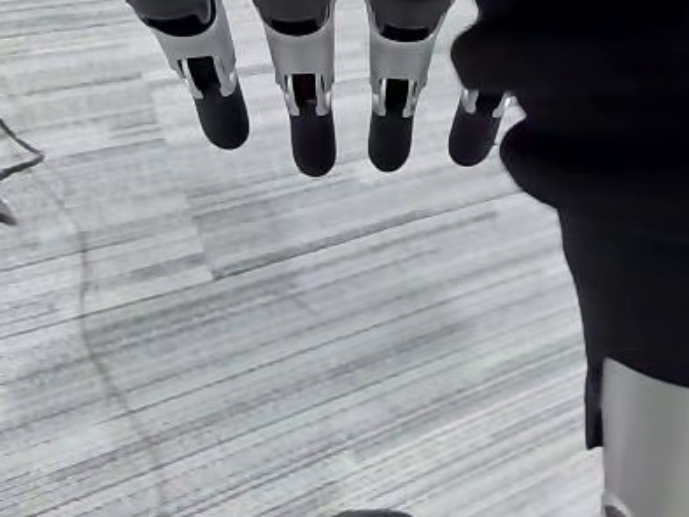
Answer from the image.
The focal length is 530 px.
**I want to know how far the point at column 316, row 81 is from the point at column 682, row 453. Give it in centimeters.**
About 13.1 cm

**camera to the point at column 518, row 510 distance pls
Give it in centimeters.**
About 57.3 cm

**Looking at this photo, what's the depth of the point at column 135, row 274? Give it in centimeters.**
About 64.2 cm

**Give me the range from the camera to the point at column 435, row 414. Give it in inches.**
About 23.9 in

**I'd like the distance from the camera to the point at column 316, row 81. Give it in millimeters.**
About 158 mm

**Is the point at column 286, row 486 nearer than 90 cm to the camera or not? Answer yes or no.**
Yes

